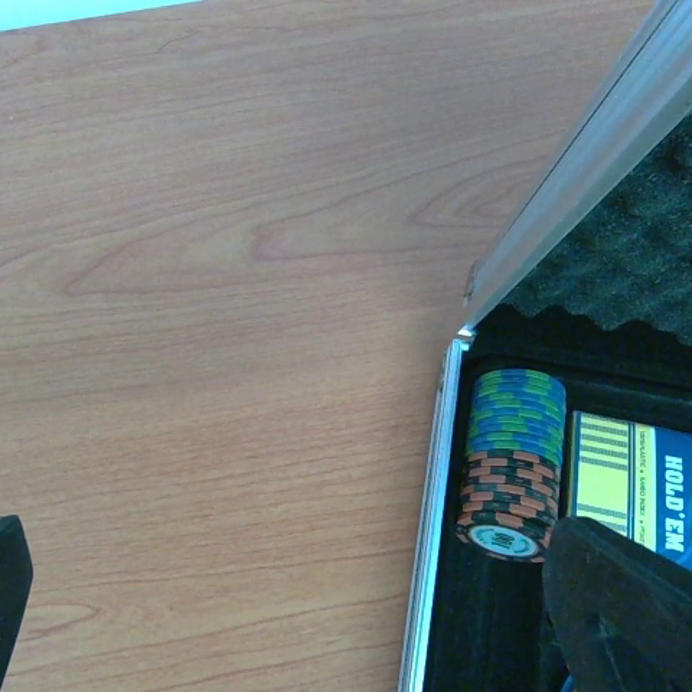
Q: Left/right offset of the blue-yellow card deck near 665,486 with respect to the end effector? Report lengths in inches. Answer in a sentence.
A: The TCP must translate sideways to align with the blue-yellow card deck near 665,486, by 6.3 inches right.
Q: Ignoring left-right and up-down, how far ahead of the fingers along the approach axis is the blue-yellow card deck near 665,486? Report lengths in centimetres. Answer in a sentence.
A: Counting only the direction the gripper points, the blue-yellow card deck near 665,486 is ahead of the jaw tips by 11.9 centimetres.
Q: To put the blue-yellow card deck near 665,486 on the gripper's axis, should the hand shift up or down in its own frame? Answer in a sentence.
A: For pointing at the blue-yellow card deck near 665,486, the required vertical shift in the end effector's frame is down.
